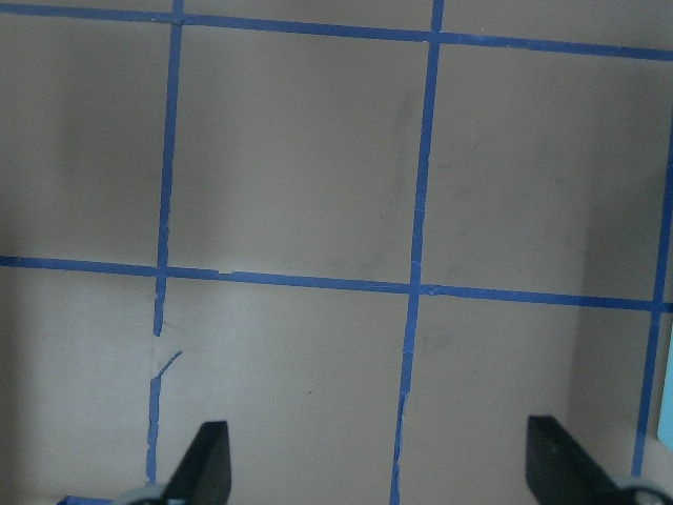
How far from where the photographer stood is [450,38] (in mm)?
455

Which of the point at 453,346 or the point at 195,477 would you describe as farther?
the point at 453,346

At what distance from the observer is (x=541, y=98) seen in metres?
0.46

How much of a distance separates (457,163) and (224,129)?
0.737ft

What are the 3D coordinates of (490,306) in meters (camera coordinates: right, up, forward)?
(0.144, -0.056, 0.473)

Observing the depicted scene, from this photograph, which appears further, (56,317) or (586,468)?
(56,317)

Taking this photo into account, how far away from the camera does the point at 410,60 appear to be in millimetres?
457

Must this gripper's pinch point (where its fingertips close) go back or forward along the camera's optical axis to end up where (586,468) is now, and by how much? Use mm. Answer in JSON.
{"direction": "back", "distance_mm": 46}

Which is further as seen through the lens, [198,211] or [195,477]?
[198,211]

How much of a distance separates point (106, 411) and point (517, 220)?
1.463ft

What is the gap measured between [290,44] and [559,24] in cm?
25.3

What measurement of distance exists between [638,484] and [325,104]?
48.7 centimetres

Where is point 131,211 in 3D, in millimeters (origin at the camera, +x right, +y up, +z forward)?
(-203, 36, 469)

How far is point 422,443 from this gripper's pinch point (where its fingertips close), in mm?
356

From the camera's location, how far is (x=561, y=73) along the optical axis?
0.46 meters

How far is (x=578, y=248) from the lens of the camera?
0.47 meters

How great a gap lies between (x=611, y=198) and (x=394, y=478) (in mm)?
346

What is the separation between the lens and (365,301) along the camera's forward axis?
473 millimetres

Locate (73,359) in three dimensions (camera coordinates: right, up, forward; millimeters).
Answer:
(-267, -109, 479)

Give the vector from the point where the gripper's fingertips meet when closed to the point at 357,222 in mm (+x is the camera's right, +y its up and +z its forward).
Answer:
(3, 86, 308)

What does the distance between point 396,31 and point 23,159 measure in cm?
37.7

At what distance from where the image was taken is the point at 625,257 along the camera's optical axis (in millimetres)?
469

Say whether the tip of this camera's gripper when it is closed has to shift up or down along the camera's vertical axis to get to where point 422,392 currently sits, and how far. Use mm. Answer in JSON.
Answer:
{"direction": "down", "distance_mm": 82}

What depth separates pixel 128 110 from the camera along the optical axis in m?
0.46

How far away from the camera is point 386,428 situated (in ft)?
1.58
